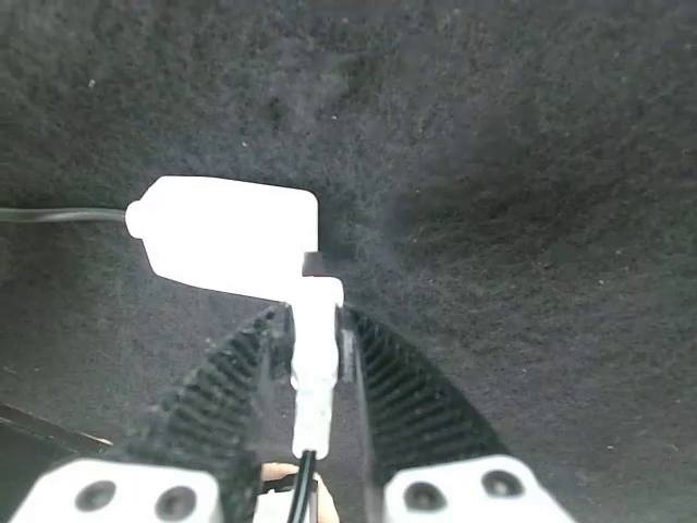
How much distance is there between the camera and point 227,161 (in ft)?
0.453

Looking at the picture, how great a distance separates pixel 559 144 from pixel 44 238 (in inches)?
6.37

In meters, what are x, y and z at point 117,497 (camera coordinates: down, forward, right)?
(0.035, 0.072, -0.033)

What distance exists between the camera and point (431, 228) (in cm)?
14.4

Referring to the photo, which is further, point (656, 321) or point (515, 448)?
point (515, 448)

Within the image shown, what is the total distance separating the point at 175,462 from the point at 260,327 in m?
0.044

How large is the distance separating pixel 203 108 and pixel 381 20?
0.166ft

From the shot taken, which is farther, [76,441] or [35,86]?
[76,441]

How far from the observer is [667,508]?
22.8cm

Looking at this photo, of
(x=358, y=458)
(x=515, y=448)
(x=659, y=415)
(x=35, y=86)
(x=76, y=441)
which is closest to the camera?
(x=35, y=86)

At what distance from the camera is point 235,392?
0.316ft

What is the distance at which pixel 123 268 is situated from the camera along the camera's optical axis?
172 millimetres

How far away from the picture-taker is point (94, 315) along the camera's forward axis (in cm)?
19.1

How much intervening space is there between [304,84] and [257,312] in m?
0.087

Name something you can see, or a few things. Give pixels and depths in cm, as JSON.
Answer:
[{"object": "white outlet block", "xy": [230, 233], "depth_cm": 13.6}, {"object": "white two-prong plug", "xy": [314, 332], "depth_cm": 12.2}]

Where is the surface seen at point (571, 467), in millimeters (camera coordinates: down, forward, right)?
(93, 216, 99)

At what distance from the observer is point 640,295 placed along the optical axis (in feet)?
0.494

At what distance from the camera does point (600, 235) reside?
13.9 cm
